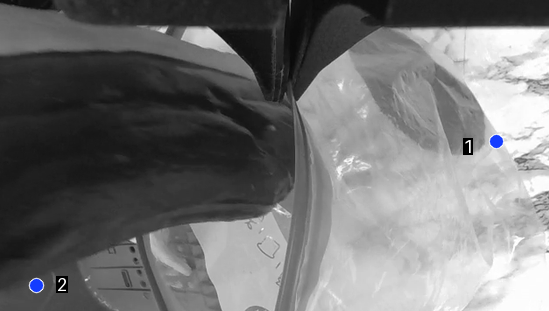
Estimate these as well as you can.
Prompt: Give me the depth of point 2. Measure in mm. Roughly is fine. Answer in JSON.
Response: {"result_mm": 470}

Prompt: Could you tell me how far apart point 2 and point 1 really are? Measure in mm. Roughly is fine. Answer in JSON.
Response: {"result_mm": 532}

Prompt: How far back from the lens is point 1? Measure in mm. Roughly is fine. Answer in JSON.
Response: {"result_mm": 300}

